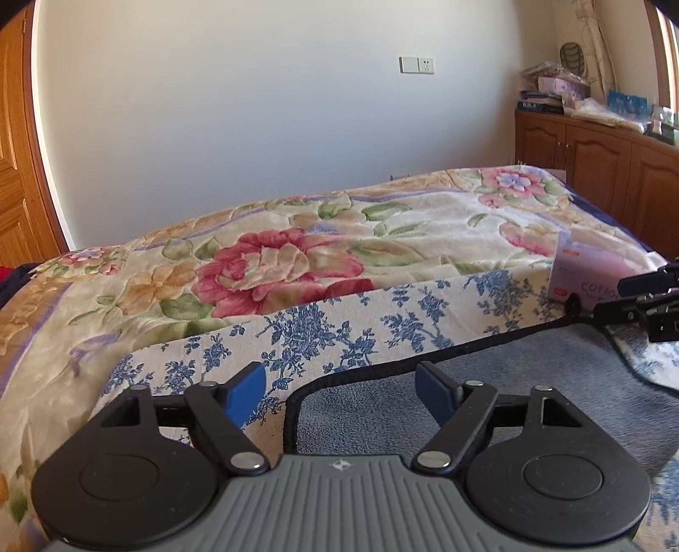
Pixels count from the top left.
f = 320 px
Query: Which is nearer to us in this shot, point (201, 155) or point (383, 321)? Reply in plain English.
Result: point (383, 321)
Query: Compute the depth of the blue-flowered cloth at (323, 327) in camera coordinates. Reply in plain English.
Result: Roughly 12.3 inches.
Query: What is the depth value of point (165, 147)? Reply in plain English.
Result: About 46.2 inches.
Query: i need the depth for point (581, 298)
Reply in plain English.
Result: That's 10.8 inches.
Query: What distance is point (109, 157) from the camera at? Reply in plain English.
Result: Approximately 43.7 inches.
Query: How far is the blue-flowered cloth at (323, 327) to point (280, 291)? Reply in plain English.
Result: Just about 4.7 inches.
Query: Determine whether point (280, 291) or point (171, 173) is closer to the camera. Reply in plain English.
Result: Point (280, 291), it seems.
